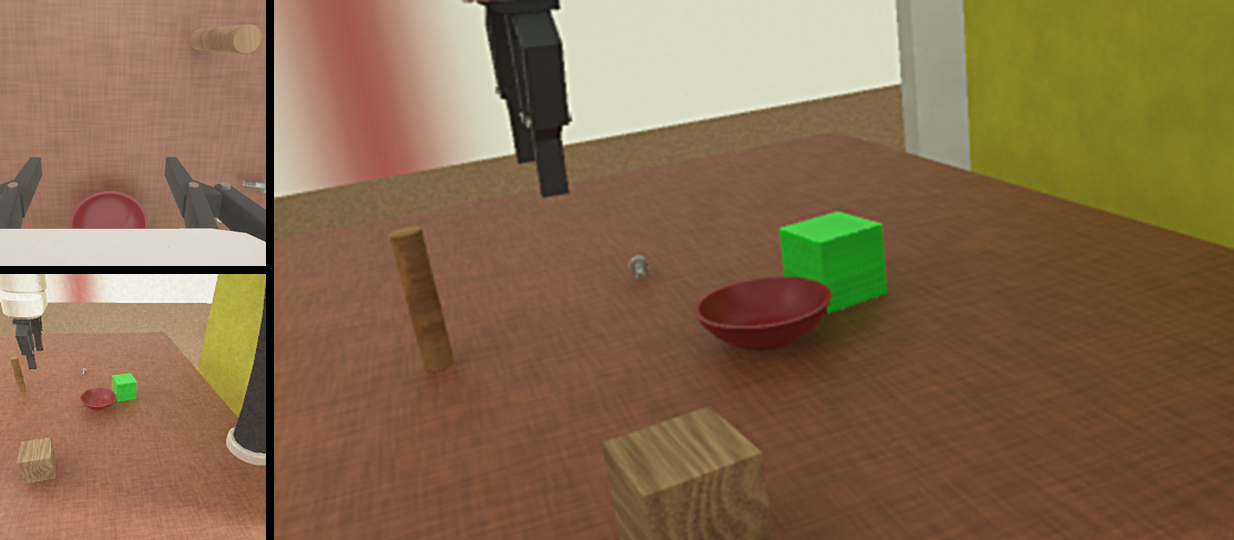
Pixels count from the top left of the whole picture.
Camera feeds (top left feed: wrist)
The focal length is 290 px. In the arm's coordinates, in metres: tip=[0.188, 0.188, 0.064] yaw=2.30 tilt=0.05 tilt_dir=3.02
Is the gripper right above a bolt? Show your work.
Bolt: at (260, 185)
Where the gripper would land: (98, 115)
Gap right in the image ≈ 0.175 m
Gap up in the image ≈ -0.079 m
Image right, in the arm's axes = (cos(yaw), sin(yaw)) = (cos(2.30), sin(2.30)) = (-0.666, 0.746)
Image up, in the arm's axes = (-sin(yaw), cos(yaw)) = (-0.746, -0.666)
Move = gap right × image right + gap up × image up = 0.175 × (-0.666, 0.746) + (-0.079) × (-0.746, -0.666) = (-0.058, 0.183) m
New position = tip + move = (0.188, 0.188) + (-0.058, 0.183) = (0.130, 0.371) m
Distance to move = √((-0.058)² + 0.183²) = 0.192 m
Lined up (within 0.02 m)? 0.192 ≥ 0.02, so no
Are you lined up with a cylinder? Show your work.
Cylinder: at (227, 39)
Where the gripper would land: (98, 115)
Gap right in the image ≈ 0.088 m
Gap up in the image ≈ 0.073 m
Image right, in the arm's axes = (cos(yaw), sin(yaw)) = (cos(2.30), sin(2.30)) = (-0.666, 0.746)
Image up, in the arm's axes = (-sin(yaw), cos(yaw)) = (-0.746, -0.666)
Move = gap right × image right + gap up × image up = 0.088 × (-0.666, 0.746) + 0.073 × (-0.746, -0.666) = (-0.113, 0.017) m
New position = tip + move = (0.188, 0.188) + (-0.113, 0.017) = (0.075, 0.205) m
Distance to move = √((-0.113)² + 0.017²) = 0.114 m
Lined up (within 0.02 m)? 0.114 ≥ 0.02, so no
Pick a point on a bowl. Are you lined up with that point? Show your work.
Bowl: at (109, 212)
Where the gripper would land: (98, 115)
Gap right in the image ≈ 0.012 m
Gap up in the image ≈ -0.111 m
Image right, in the arm's axes = (cos(yaw), sin(yaw)) = (cos(2.30), sin(2.30)) = (-0.666, 0.746)
Image up, in the arm's axes = (-sin(yaw), cos(yaw)) = (-0.746, -0.666)
Move = gap right × image right + gap up × image up = 0.012 × (-0.666, 0.746) + (-0.111) × (-0.746, -0.666) = (0.075, 0.083) m
New position = tip + move = (0.188, 0.188) + (0.075, 0.083) = (0.263, 0.271) m
Distance to move = √(0.075² + 0.083²) = 0.112 m
Lined up (within 0.02 m)? 0.112 ≥ 0.02, so no
